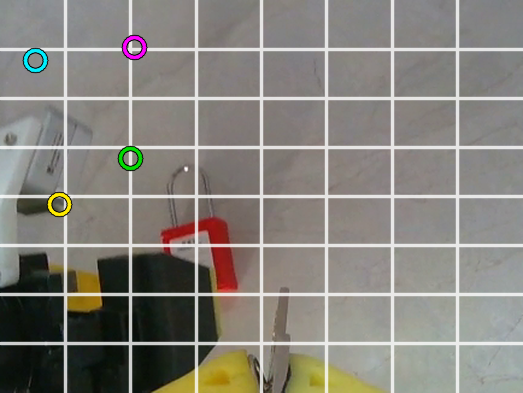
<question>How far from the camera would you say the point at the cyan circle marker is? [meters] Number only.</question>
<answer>0.391</answer>
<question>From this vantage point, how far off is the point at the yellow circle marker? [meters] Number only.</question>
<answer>0.208</answer>
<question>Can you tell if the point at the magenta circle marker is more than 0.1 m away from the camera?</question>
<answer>yep</answer>
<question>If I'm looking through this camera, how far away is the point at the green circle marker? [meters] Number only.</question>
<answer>0.341</answer>
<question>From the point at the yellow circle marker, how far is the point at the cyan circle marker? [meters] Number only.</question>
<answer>0.237</answer>
